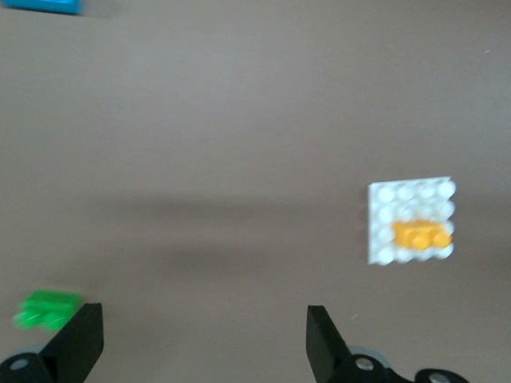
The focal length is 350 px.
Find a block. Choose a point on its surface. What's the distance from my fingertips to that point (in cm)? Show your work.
Where the fingertips would meet: pixel (206, 313), depth ≈ 16.4 cm
Block: pixel (422, 235), depth ≈ 51.2 cm
Ahead = object depth - fingertip depth = 51.2 - 16.4 = 34.8 cm
Right of the fingertips ≈ 30.0 cm
Down from the fingertips ≈ 1.6 cm
Distance = √(ahead² + right² + down²) = √(34.8² + 30.0² + 1.6²) = 46.0 cm
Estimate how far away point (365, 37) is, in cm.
49.3
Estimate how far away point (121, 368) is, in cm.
53.7
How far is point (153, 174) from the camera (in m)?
0.495
